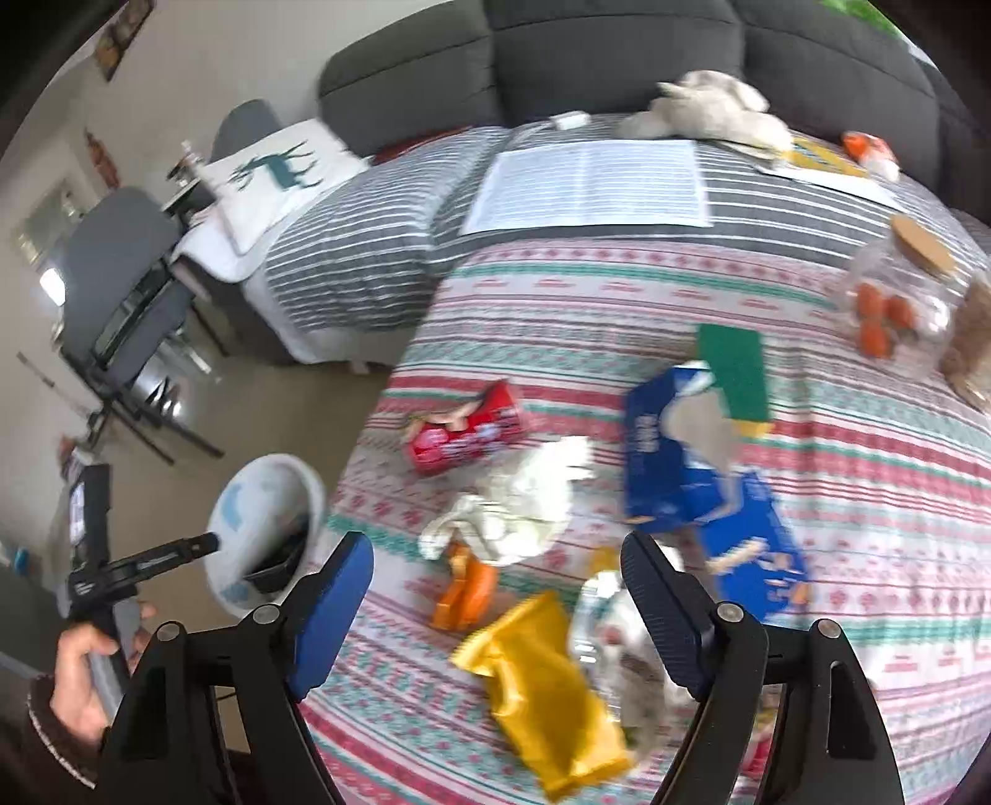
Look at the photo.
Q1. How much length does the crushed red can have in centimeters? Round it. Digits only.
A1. 8

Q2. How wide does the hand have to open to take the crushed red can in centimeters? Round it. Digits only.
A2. 4

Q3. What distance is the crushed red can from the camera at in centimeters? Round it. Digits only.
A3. 25

